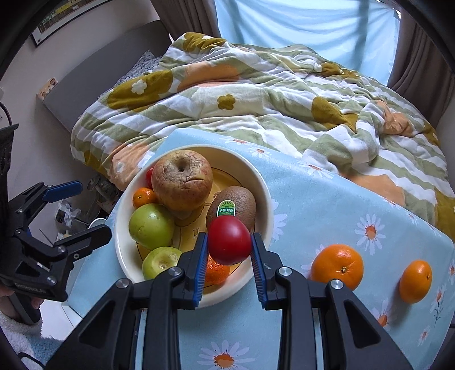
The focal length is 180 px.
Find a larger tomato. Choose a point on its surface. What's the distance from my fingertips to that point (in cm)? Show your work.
Where the fingertips would meet: at (229, 242), depth ≈ 12.9 cm
Larger tomato: at (228, 236), depth ≈ 10.4 cm
Forward = object depth − fingertip depth = 10.4 − 12.9 = -2.5 cm
Right of the fingertips ≈ -0.1 cm
Down from the fingertips ≈ -1.1 cm
Straight-line distance = √(forward² + right² + down²) = √((-2.5)² + (-0.1)² + (-1.1)²) = 2.7 cm
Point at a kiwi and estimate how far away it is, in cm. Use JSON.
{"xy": [244, 201], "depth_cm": 17.6}
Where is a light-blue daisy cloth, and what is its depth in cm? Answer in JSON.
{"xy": [320, 210], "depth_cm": 19.6}
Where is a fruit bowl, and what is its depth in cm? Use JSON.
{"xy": [231, 168], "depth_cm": 22.1}
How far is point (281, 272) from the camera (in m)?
0.08
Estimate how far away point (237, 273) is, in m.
0.16
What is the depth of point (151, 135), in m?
0.60
